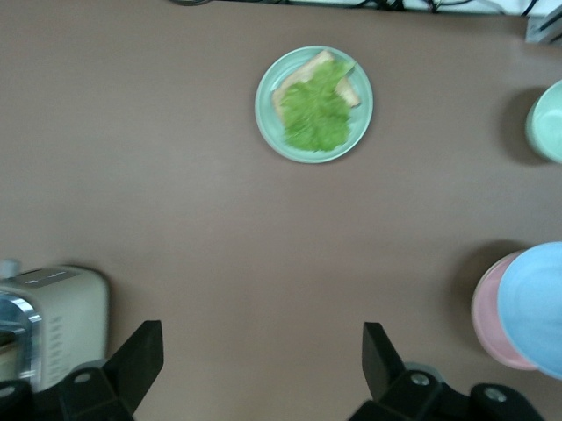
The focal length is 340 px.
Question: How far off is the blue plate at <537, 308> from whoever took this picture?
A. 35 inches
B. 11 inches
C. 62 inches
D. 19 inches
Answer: D

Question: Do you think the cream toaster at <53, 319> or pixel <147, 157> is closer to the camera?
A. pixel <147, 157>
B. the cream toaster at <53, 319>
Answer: B

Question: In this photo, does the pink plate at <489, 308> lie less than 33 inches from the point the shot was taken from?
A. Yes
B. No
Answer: A

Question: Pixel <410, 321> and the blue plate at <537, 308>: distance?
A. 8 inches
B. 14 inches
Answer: A

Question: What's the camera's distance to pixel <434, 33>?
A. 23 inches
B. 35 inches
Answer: A

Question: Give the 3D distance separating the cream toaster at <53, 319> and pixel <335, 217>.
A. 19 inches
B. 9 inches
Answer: A

